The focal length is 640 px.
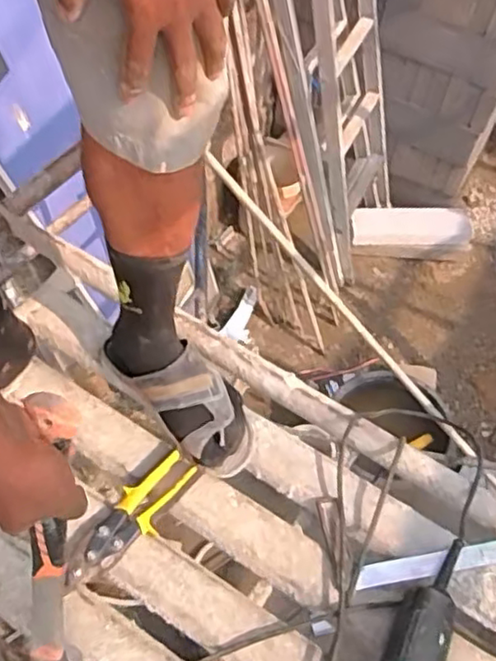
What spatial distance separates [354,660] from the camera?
2.256 feet

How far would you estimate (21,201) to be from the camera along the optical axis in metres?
1.06

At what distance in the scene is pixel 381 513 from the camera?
800 mm

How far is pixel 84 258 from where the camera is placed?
0.97 metres

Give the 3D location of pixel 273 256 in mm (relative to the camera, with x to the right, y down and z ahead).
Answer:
(114, -334, 2970)

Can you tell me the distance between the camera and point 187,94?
0.52 metres

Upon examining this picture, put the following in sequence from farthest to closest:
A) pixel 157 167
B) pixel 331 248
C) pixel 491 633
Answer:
pixel 331 248
pixel 491 633
pixel 157 167

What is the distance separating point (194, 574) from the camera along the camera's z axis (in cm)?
72.7

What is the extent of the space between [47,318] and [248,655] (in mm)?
527

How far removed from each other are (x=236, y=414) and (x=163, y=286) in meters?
0.21

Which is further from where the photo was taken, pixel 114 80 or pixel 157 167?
pixel 157 167

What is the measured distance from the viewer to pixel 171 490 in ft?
2.54

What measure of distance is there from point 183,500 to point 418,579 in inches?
11.62

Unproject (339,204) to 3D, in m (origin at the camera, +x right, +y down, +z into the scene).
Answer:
(0.400, -0.545, 2.859)

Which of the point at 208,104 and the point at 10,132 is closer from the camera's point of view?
the point at 208,104

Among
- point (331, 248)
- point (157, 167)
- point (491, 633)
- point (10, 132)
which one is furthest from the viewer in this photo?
point (331, 248)

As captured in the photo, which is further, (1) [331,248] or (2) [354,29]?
(1) [331,248]

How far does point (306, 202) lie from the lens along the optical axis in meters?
2.78

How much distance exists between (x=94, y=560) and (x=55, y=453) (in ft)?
0.94

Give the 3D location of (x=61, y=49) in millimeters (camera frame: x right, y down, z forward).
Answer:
(-149, -223, 534)

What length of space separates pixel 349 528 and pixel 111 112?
0.54m

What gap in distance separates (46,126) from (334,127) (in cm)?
136.4

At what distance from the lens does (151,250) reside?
67.6cm
